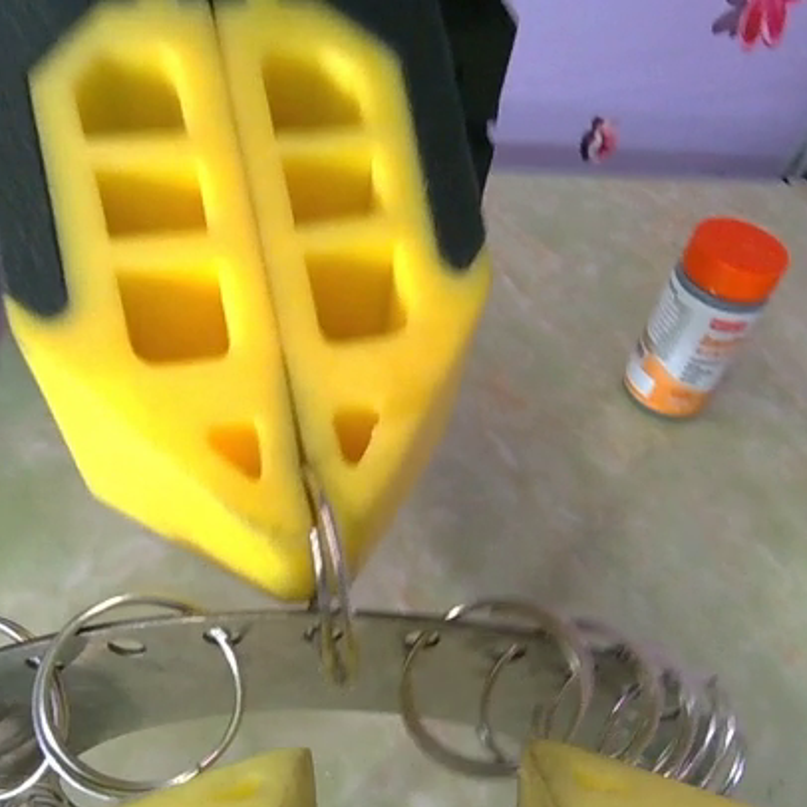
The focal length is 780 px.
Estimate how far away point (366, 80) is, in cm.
8.7
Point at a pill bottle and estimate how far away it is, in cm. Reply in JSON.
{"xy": [730, 267], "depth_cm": 39.0}
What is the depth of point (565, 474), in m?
0.428
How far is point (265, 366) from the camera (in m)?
0.080
